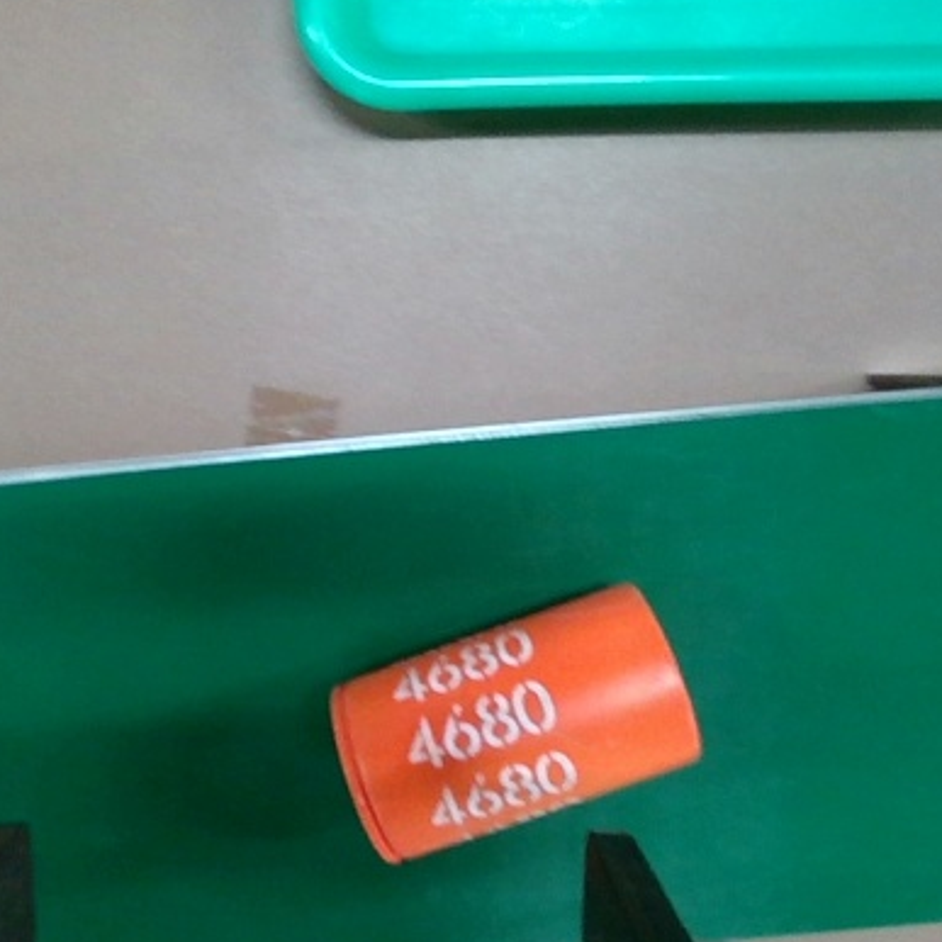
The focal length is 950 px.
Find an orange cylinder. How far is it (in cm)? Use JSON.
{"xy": [517, 721], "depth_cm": 22.3}
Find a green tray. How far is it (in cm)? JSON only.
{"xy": [699, 35], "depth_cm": 28.9}
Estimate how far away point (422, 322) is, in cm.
30.6
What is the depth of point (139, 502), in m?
0.24
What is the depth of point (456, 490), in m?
0.24
